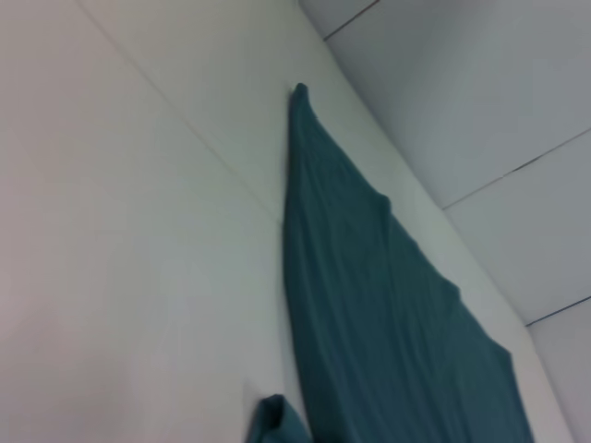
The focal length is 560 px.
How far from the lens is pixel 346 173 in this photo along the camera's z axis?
24.38 inches

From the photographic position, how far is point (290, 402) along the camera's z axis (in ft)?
0.99

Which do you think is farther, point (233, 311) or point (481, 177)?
point (481, 177)

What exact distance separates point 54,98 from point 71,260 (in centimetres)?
8.7

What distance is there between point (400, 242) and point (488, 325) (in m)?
0.32

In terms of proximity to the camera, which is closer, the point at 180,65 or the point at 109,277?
the point at 109,277

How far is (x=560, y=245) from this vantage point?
44.40 inches

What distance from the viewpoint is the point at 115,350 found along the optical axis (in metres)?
0.22

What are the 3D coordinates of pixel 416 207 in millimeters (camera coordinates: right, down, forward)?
(199, -29, 887)

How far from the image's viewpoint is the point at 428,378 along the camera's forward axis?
50.8 centimetres

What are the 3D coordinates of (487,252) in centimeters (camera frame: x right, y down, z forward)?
(39.7, 5.4, 113.8)

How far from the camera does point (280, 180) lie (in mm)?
457

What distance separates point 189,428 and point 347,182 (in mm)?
415

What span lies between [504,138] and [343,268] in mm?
650

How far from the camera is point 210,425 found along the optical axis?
240 millimetres

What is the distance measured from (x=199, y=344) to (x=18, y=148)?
114 millimetres

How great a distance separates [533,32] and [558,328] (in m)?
0.65

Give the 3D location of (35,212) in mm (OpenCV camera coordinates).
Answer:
(-97, -5, 217)

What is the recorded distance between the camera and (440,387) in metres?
0.53

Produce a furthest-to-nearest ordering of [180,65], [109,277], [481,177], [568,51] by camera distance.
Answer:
[481,177], [568,51], [180,65], [109,277]

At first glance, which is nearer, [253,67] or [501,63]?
[253,67]

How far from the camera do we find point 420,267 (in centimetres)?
69.5

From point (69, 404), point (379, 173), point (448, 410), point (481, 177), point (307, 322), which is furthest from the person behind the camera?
point (481, 177)
